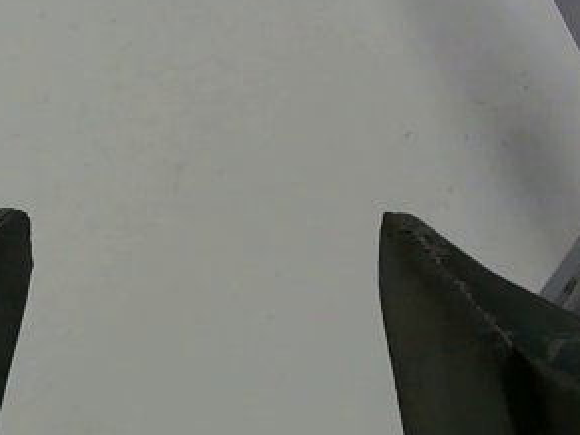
Need to know how much deeper point (319,80) is than point (20,84). Report lengths in centimetres. Round it. about 15 cm
Is point (158,294) nearer to the point the photo was taken from than point (329,362)? yep
Where along the depth axis is point (535,376), counting from the camera? Report lengths in centimetres. Round it. about 8 cm
the depth at point (236,116)? Report lengths in centimetres. Round it. about 43 cm
how far between point (329,362) and point (319,80)
Report lengths in centimetres. Round it. about 17 cm
Depth to point (501,24), please. Report lengths in centimetres. Round it. about 69 cm
